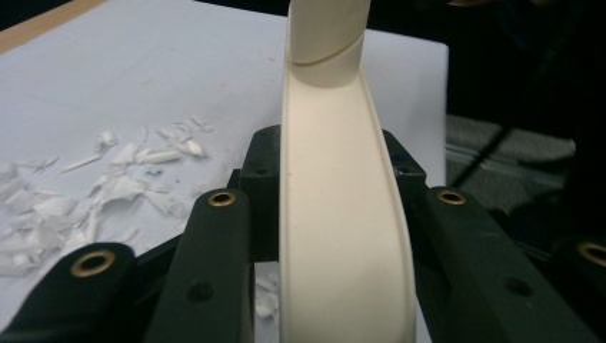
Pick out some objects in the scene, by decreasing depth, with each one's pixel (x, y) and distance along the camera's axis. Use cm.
1. white paper scrap: [190, 147], 27.0 cm
2. white paper scrap: [105, 140], 26.8 cm
3. white paper scrap: [175, 155], 26.3 cm
4. white paper scrap: [127, 155], 25.9 cm
5. white paper scrap: [36, 165], 24.5 cm
6. white paper scrap: [7, 170], 23.9 cm
7. white paper scrap: [125, 187], 23.6 cm
8. white paper scrap: [166, 203], 22.8 cm
9. white paper scrap: [7, 189], 22.7 cm
10. white paper scrap: [22, 200], 22.2 cm
11. white paper scrap: [52, 206], 22.0 cm
12. white paper scrap: [29, 220], 21.1 cm
13. white paper scrap: [53, 223], 21.0 cm
14. white paper scrap: [125, 236], 20.7 cm
15. white paper scrap: [77, 240], 20.3 cm
16. white paper scrap: [45, 239], 20.2 cm
17. white paper scrap: [265, 283], 19.2 cm
18. white paper scrap: [266, 302], 18.5 cm

